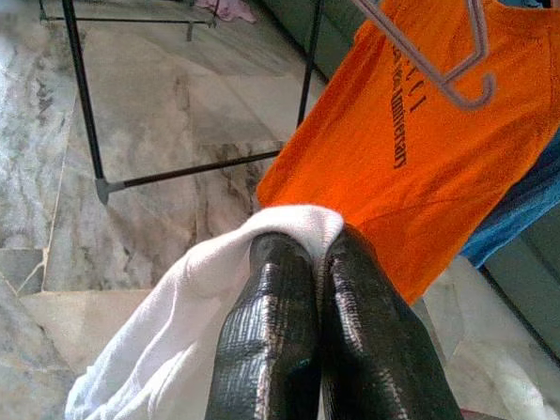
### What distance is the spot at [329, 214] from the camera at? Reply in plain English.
Measured from the camera, the spot at [329, 214] is 0.088 m away.

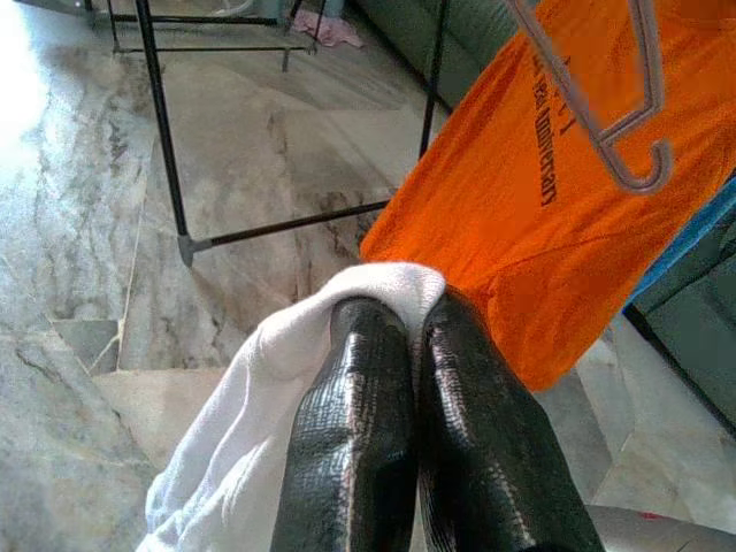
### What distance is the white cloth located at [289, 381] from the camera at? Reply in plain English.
Measured from the camera, the white cloth located at [289, 381] is 0.107 m away.

